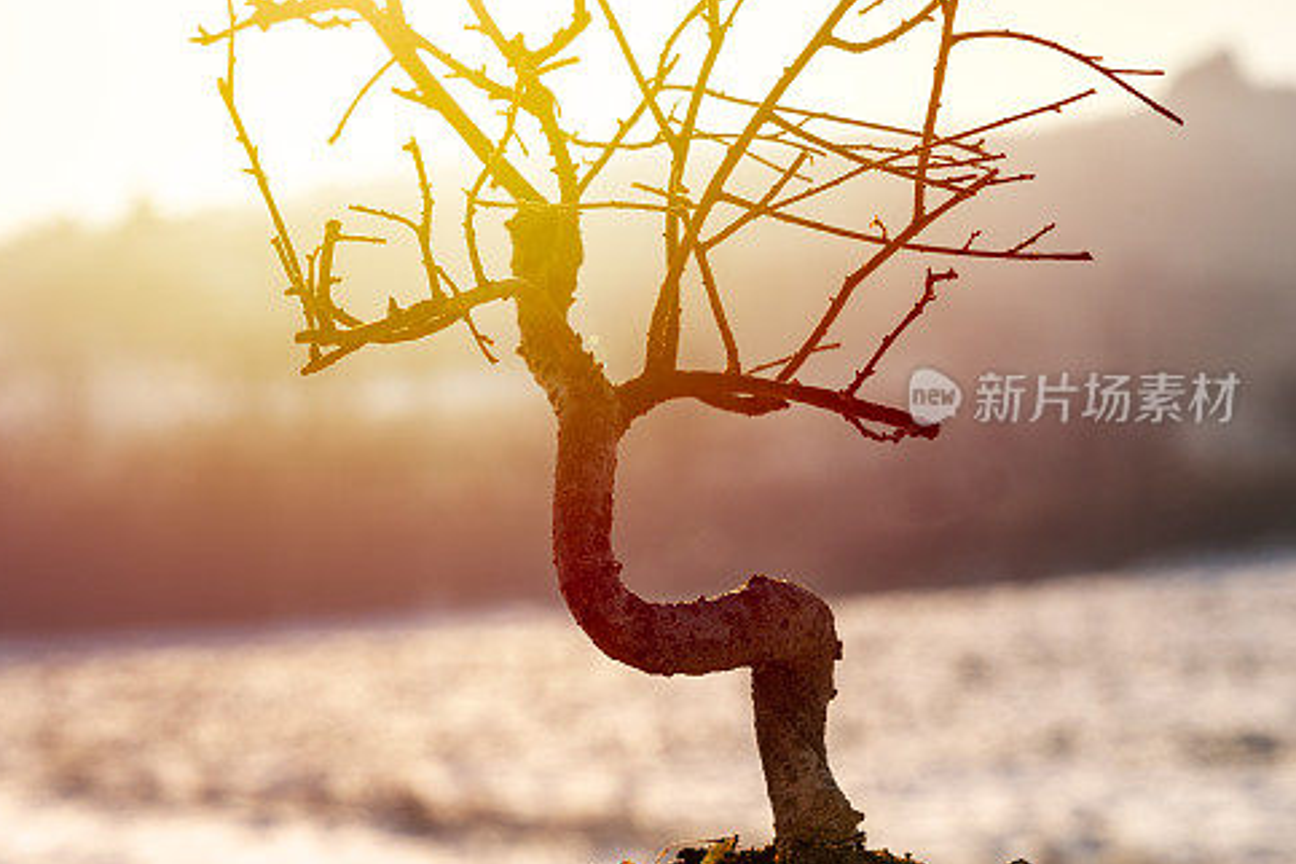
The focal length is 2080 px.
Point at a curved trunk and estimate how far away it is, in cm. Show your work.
Location: (674, 626)
Edge pixels: (513, 224), (841, 841)
Span in pixels = sqrt((841 - 513)**2 + (841 - 224)**2) = 699 px
True span ~ 17.2 cm
Depth = focal length * true span / span in pixels = 2080 * 17.2 / 699 = 51.2 cm
